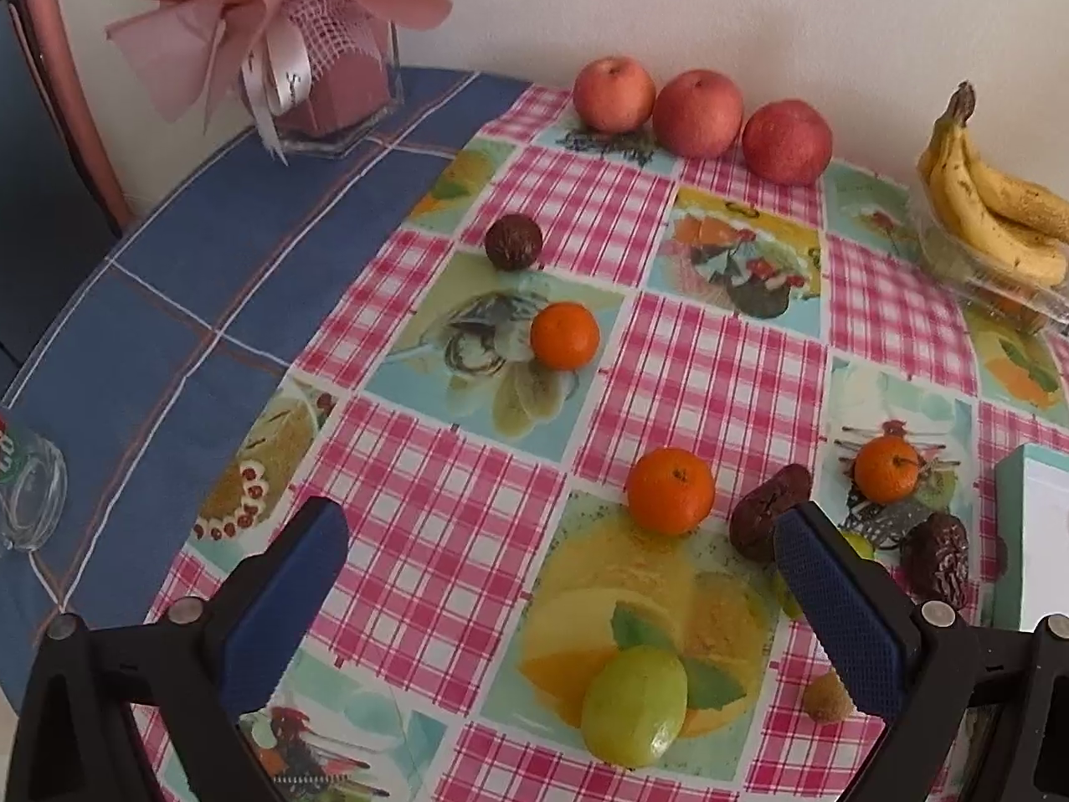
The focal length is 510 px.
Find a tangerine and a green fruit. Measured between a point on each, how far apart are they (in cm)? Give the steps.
Tangerine: pixel (670, 490), depth ≈ 20.3 cm
Green fruit: pixel (634, 707), depth ≈ 15.1 cm
Offset in the image plane ≈ 7.3 cm
Depth offset = 20.3 − 15.1 = 5.2 cm
Distance = √(offset in the image plane² + depth offset²) = √(7.3² + 5.2²) = 9.0 cm
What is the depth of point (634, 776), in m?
0.15
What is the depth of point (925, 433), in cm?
24.8
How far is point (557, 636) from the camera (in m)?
0.19
